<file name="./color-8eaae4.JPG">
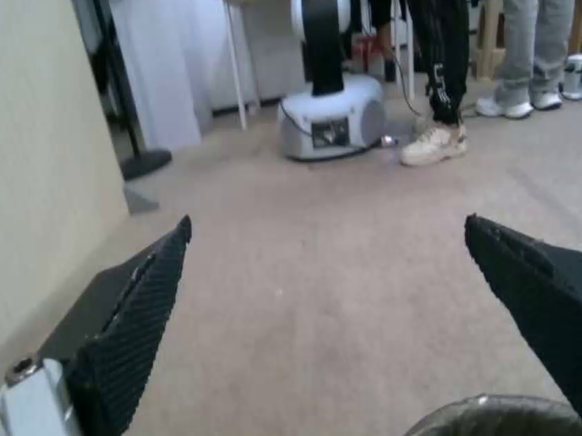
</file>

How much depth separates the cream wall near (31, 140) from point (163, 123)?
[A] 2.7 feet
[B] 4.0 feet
B
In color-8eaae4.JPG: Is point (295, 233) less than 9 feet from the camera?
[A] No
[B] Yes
B
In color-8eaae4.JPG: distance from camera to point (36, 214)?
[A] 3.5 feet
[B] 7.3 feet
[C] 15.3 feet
A
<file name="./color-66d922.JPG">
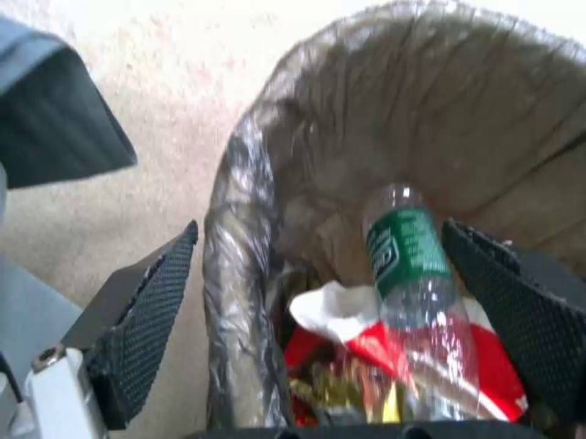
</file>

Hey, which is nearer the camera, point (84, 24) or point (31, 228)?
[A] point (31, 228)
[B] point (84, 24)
A
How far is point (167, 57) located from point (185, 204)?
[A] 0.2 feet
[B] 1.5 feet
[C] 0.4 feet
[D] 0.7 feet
D
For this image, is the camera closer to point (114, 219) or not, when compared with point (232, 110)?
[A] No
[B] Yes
B
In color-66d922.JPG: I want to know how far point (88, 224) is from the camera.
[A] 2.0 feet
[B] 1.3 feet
B
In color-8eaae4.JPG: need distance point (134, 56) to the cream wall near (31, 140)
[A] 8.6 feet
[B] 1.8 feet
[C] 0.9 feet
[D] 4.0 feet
D
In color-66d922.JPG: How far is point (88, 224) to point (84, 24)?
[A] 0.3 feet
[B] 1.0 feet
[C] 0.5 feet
B
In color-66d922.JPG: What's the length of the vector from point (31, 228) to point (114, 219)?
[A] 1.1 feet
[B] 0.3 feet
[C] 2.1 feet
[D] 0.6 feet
B
